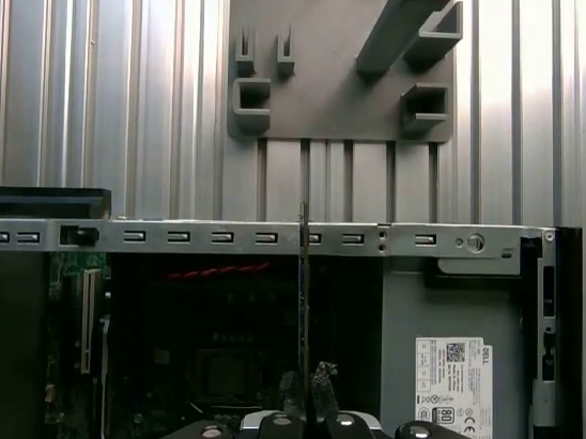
<question>How far does the camera sit from the spot at pixel (536, 194)?
A) 332 centimeters
B) 80 centimeters
C) 40 centimeters
D) 163 centimeters</question>
<answer>C</answer>
<question>How far does the spot at pixel (245, 32) lie from the point of view of this shot?
A) 68 centimeters
B) 20 centimeters
C) 11 centimeters
D) 37 centimeters</question>
<answer>D</answer>
<question>Compute the depth of the spot at pixel (93, 26) in camera coordinates.
A) 133 centimeters
B) 71 centimeters
C) 38 centimeters</question>
<answer>C</answer>
<question>i need the depth for the spot at pixel (152, 16)
A) 78 centimeters
B) 38 centimeters</question>
<answer>B</answer>
<question>What's the length of the vector from the spot at pixel (536, 194) to the spot at pixel (245, 32)?
A) 46 centimeters
B) 30 centimeters</question>
<answer>B</answer>
<question>Camera distance of the spot at pixel (240, 182)?
A) 73 centimeters
B) 38 centimeters
C) 20 centimeters
D) 10 centimeters</question>
<answer>B</answer>
<question>In this picture, how far from the camera is the spot at pixel (365, 55)?
A) 36 centimeters
B) 61 centimeters
C) 21 centimeters</question>
<answer>A</answer>
<question>Between the spot at pixel (80, 348) and the spot at pixel (152, 16), how far is it?
A) 60 centimeters
B) 15 centimeters
C) 30 centimeters</question>
<answer>C</answer>
